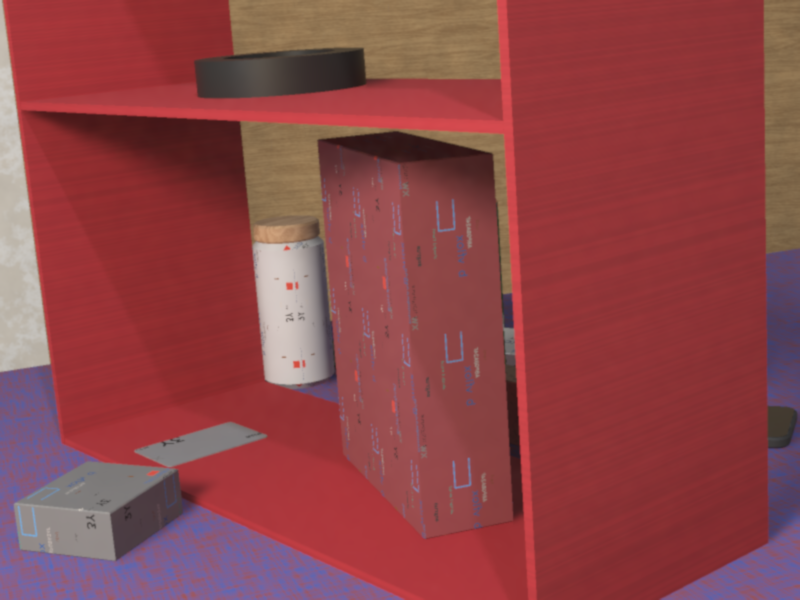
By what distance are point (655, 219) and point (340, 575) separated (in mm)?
278

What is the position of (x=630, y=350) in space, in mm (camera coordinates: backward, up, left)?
(-682, -25, -116)

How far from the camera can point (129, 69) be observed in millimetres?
1049

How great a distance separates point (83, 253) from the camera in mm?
1044

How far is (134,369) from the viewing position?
1086 mm

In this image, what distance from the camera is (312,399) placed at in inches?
43.60

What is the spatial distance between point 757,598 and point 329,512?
277mm

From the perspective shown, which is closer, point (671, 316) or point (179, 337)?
point (671, 316)

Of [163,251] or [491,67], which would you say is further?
[491,67]

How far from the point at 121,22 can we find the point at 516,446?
442mm

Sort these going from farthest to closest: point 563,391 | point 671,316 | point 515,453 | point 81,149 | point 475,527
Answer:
point 81,149
point 515,453
point 475,527
point 671,316
point 563,391

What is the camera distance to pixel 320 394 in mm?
1140

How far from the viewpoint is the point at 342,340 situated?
3.041 ft

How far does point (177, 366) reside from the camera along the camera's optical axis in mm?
1112

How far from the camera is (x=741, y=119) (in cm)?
71.7

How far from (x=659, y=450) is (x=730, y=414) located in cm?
6.1

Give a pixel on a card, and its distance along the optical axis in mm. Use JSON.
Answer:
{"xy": [200, 444], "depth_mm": 1012}

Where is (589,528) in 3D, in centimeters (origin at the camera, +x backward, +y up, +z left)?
(-67.9, -11.5, -9.5)
